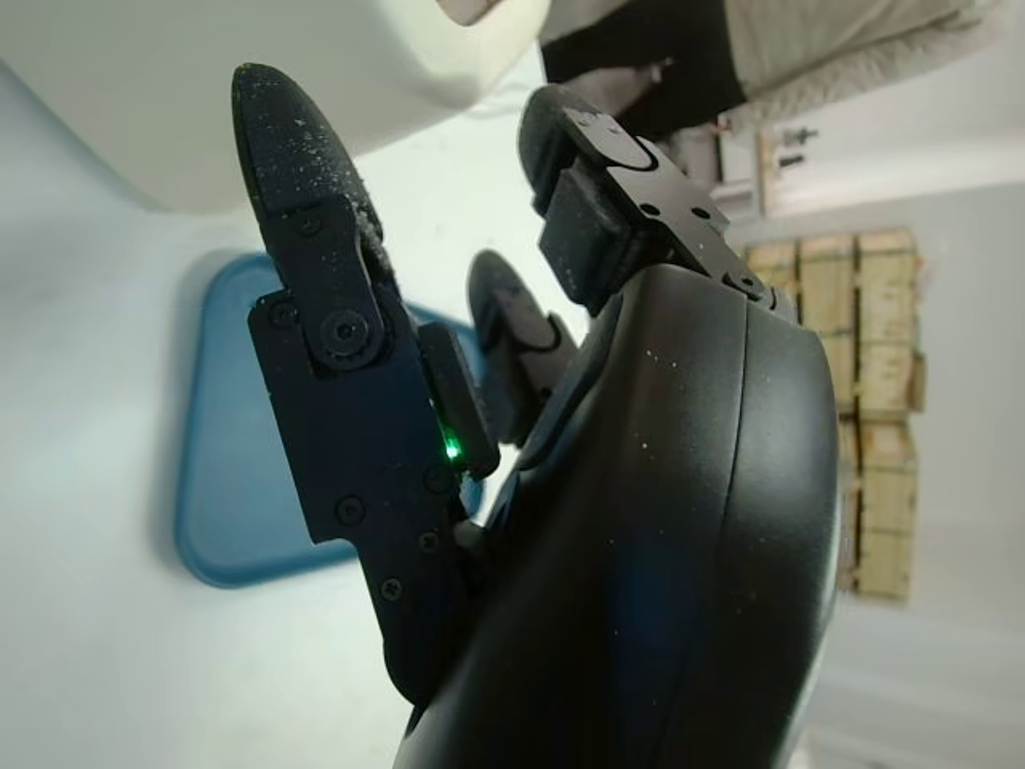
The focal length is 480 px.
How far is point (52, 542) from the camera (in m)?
0.176
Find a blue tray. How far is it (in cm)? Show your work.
Pixel: (241, 529)
Opposite edges: (201, 319), (273, 577)
Apparent span = sqrt((273 - 201)^2 + (577 - 319)^2) = 268 px
True span: about 13.3 cm
Distance = focal length * true span / apparent span = 480 * 13.3 / 268 = 23.8 cm
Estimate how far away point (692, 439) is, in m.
0.062
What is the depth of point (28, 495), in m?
0.170
